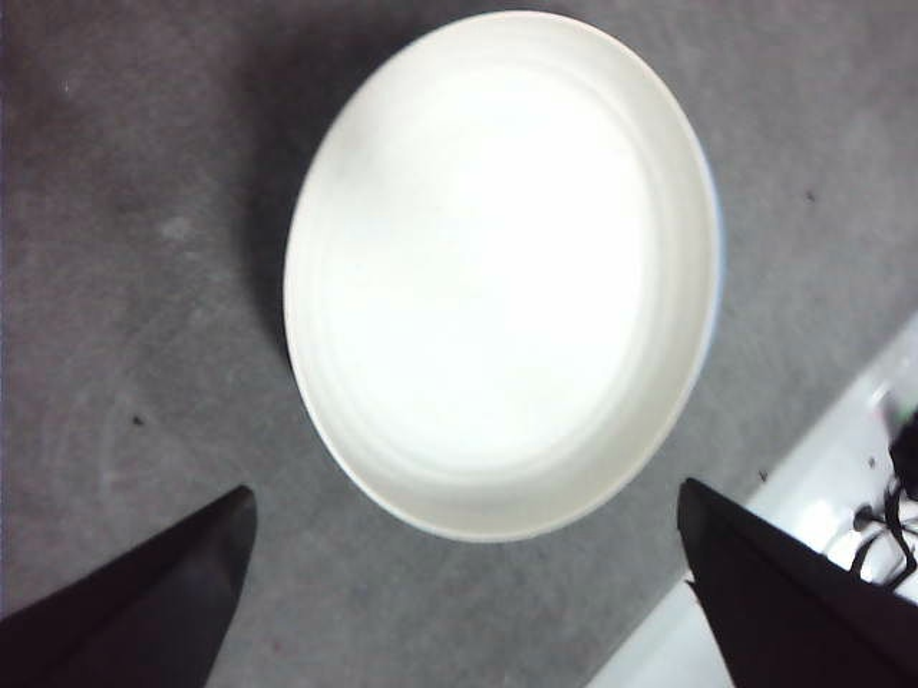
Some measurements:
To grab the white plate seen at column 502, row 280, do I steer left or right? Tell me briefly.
Going by the photo, right.
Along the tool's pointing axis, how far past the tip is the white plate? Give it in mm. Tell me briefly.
The white plate is 168 mm ahead.
